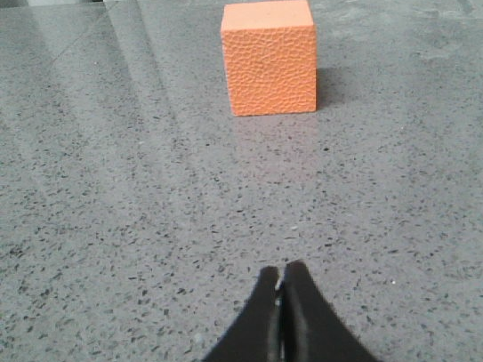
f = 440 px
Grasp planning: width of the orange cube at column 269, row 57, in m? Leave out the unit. 0.060
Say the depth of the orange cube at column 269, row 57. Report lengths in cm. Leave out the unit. 28.2
